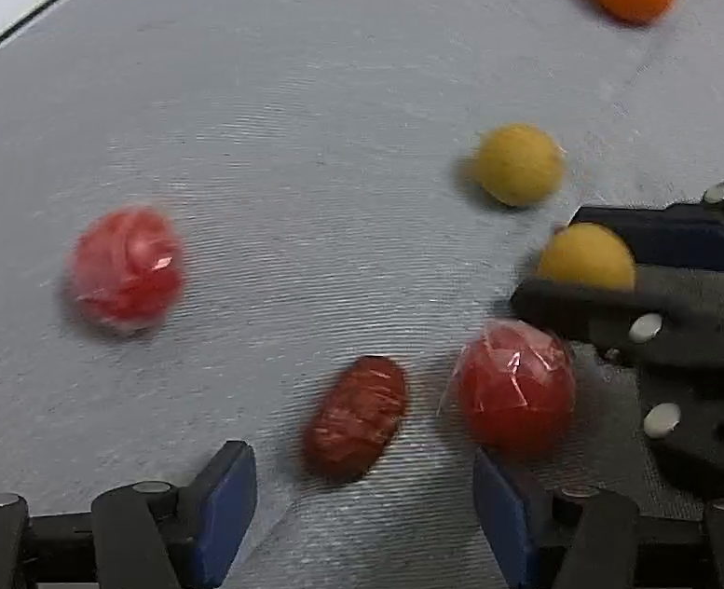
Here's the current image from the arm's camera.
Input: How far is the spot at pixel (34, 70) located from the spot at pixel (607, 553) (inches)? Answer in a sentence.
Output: The distance of the spot at pixel (34, 70) from the spot at pixel (607, 553) is about 9.5 inches.
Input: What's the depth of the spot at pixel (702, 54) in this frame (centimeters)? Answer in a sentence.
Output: The depth of the spot at pixel (702, 54) is 24.7 centimeters.
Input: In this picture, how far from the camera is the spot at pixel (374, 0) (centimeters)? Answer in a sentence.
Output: The camera sees the spot at pixel (374, 0) at a depth of 25.0 centimeters.
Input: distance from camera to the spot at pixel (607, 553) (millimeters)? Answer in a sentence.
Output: The spot at pixel (607, 553) lies at roughly 80 millimeters from the camera.
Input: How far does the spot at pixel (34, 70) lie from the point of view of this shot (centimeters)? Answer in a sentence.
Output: The camera sees the spot at pixel (34, 70) at a depth of 22.8 centimeters.
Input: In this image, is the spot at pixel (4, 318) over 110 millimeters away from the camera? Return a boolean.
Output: True
